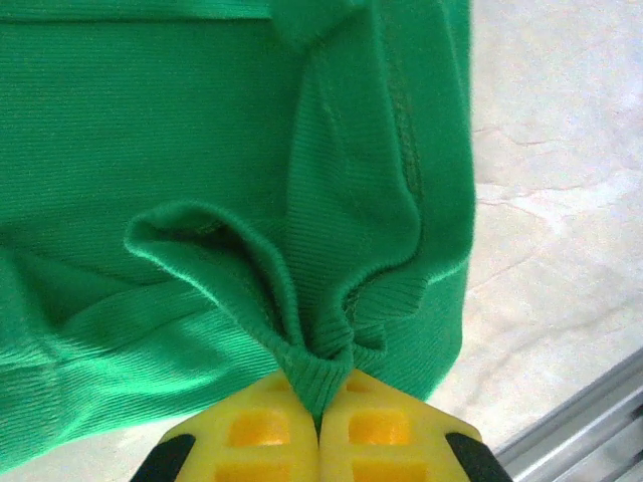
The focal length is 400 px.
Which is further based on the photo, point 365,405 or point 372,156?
point 372,156

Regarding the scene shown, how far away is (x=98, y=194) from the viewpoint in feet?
0.448

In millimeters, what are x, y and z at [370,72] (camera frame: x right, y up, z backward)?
(17, 53, -123)

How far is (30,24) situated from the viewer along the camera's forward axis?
0.128 metres

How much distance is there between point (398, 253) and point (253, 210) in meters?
0.064

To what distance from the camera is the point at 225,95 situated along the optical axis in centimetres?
14.6

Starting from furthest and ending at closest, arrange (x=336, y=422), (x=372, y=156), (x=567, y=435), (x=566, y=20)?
(x=567, y=435)
(x=566, y=20)
(x=372, y=156)
(x=336, y=422)

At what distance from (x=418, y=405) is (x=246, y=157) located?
0.109 m

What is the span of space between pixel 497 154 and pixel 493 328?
0.090 metres

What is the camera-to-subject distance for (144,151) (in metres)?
0.139

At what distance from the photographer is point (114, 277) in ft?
0.452

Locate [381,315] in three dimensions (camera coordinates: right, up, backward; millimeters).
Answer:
(17, -19, -104)

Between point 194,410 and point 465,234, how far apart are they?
11.8 centimetres

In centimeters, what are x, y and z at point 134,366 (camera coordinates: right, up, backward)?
(-6.1, -4.1, -13.1)

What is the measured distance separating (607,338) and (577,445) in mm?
67

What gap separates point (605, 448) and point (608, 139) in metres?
0.187

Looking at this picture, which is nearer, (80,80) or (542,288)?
(80,80)

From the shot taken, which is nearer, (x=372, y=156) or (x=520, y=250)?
(x=372, y=156)

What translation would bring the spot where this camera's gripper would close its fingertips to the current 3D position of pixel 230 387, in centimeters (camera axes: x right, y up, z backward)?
(-3.4, -2.1, -5.9)

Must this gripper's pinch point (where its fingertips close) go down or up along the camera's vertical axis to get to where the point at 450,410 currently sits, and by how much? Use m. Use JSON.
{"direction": "down", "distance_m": 0.053}

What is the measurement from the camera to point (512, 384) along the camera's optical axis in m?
0.216

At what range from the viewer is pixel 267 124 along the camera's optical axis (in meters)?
0.151

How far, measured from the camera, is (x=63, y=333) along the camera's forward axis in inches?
4.79

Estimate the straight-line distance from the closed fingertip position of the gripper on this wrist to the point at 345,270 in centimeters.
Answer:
3.2

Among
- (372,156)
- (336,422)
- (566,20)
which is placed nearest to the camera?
(336,422)

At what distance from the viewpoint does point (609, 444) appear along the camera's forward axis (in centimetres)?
24.3

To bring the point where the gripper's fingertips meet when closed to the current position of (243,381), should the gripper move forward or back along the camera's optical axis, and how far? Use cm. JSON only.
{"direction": "forward", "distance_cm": 6.0}
